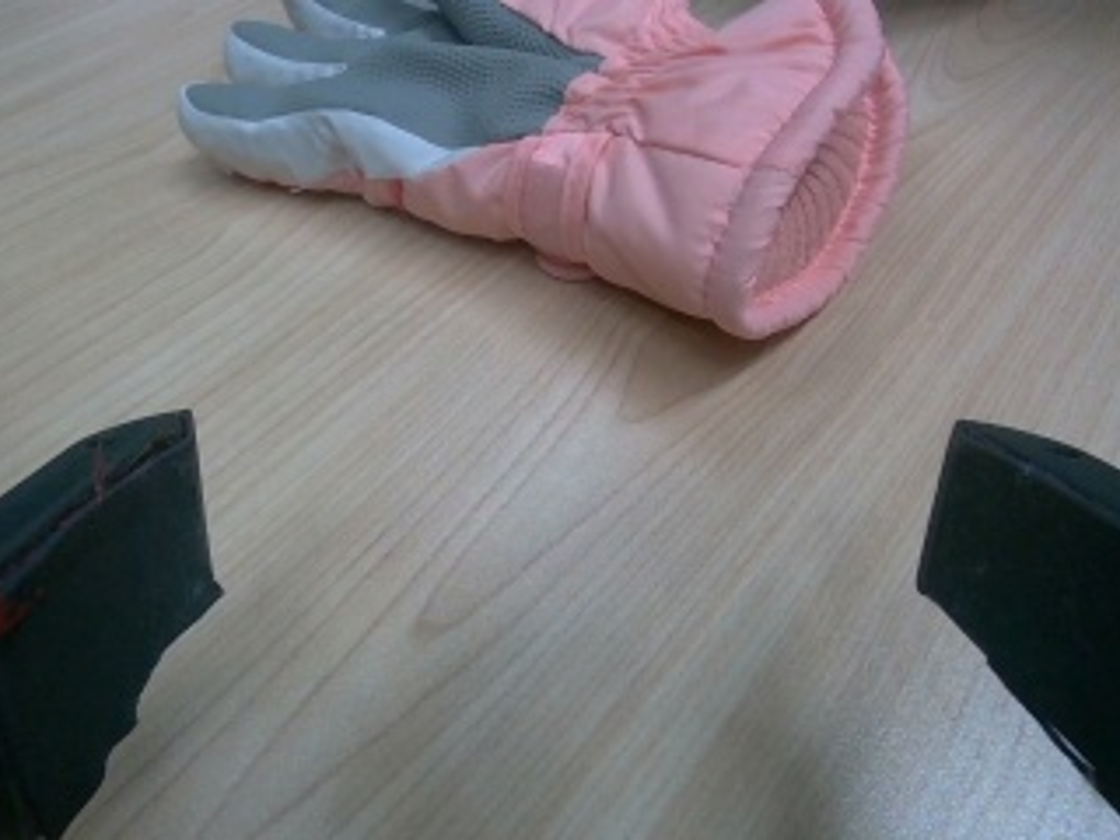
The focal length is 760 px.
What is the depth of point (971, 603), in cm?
8.5
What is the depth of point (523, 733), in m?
0.12
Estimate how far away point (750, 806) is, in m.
0.11
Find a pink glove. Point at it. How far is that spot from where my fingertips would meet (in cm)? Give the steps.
Where the fingertips would meet: at (558, 471), depth ≈ 11.4 cm
Pink glove: at (621, 134), depth ≈ 16.4 cm
Ahead = object depth - fingertip depth = 16.4 - 11.4 = 5.0 cm
Right of the fingertips ≈ 1.8 cm
Down from the fingertips ≈ -6.9 cm
Distance = √(ahead² + right² + down²) = √(5.0² + 1.8² + (-6.9)²) = 8.7 cm
